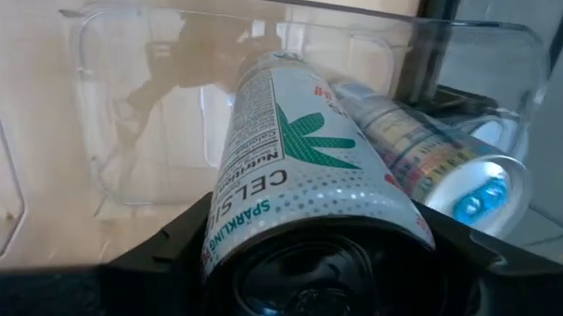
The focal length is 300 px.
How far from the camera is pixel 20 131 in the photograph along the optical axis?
0.21 metres

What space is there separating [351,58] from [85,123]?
205 mm

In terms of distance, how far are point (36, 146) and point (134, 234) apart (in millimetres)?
102

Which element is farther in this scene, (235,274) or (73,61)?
(73,61)

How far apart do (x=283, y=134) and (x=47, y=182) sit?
230 mm

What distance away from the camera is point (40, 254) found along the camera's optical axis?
0.25 meters

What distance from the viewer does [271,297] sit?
0.226 feet

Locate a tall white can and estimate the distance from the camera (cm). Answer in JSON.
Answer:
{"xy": [295, 168], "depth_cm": 7.4}

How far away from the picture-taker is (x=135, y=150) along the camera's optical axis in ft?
0.75

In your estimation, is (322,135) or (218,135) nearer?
(322,135)

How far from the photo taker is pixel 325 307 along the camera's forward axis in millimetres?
71

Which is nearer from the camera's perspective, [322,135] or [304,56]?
[322,135]

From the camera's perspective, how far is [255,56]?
220 millimetres

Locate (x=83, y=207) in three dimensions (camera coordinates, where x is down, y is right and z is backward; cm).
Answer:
(4.1, -16.3, -24.3)

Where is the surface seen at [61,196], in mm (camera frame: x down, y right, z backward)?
(31, -176, -235)

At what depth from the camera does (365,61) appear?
23.9 cm

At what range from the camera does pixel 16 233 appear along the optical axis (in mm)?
239

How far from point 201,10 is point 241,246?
0.616 ft
